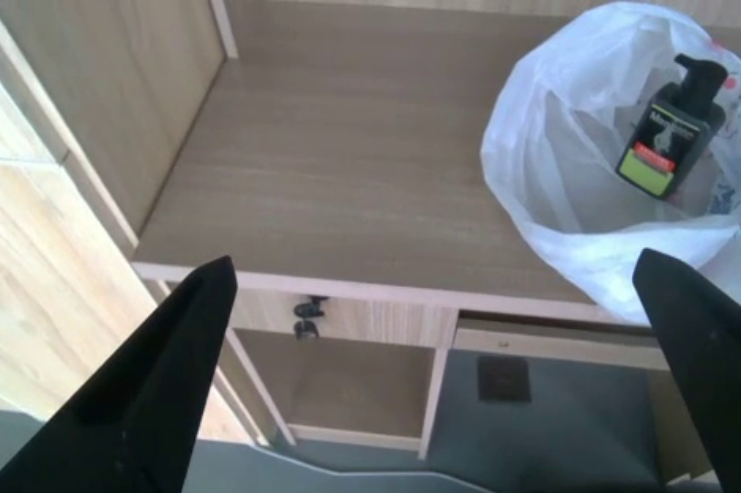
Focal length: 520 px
[INFO] the bottle at (680,123) major axis length: 0.126 meters
[INFO] true distance the bag at (582,85) to the bottle at (680,123): 0.132 meters
[INFO] grip width for the bottle at (680,123): 0.061 meters
[INFO] front-most of the bag at (582,85), the bottle at (680,123): the bottle
